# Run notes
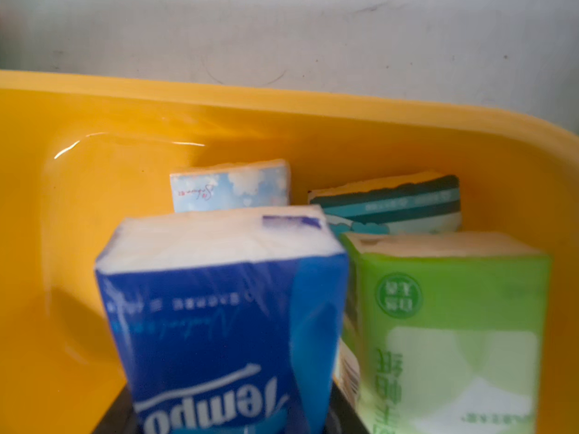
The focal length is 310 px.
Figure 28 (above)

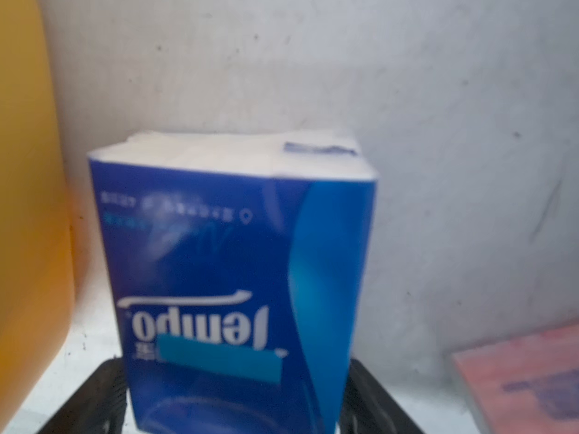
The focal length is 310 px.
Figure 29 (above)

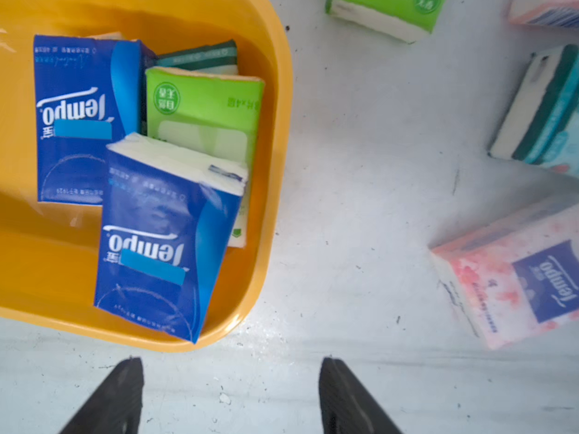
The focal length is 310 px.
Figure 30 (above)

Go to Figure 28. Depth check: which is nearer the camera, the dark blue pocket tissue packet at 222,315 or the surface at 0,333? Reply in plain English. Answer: For the dark blue pocket tissue packet at 222,315 versus the surface at 0,333, closer to the camera is the dark blue pocket tissue packet at 222,315.
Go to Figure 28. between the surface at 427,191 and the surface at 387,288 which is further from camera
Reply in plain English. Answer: Out of the surface at 427,191 and the surface at 387,288, the one further from the camera is the surface at 427,191.
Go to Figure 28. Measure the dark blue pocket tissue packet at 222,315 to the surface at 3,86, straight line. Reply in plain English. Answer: Going straight from the dark blue pocket tissue packet at 222,315 to the surface at 3,86 covers 4.2 in.
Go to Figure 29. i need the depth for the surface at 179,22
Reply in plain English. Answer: Relative to the camera, the surface at 179,22 sits at a depth of 2.6 in.
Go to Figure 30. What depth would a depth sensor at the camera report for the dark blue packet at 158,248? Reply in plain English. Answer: As far as I can tell, the dark blue packet at 158,248 is 4.7 in from the camera.
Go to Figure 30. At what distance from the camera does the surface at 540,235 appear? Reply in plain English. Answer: The image puts the surface at 540,235 at a depth of 7.2 in.
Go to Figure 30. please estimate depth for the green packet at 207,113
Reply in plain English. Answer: The camera sees the green packet at 207,113 at a depth of 5.1 in.
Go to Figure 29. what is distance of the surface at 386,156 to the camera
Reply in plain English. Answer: Relative to the camera, the surface at 386,156 sits at a depth of 3.0 in.
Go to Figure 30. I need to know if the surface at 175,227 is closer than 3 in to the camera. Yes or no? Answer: no
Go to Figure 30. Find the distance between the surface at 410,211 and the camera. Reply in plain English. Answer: The surface at 410,211 lies at roughly 7.9 in from the camera.
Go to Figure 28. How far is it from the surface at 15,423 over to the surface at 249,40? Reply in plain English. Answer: A straight line from the surface at 15,423 to the surface at 249,40 would be 8.1 in long.
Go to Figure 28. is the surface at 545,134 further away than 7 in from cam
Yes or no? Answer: no
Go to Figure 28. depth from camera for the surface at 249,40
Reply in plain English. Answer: The surface at 249,40 appears at a camera distance of 5.5 in.
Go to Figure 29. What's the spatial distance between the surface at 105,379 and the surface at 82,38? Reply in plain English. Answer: Measured point to point, the surface at 105,379 and the surface at 82,38 are 3.2 in apart.
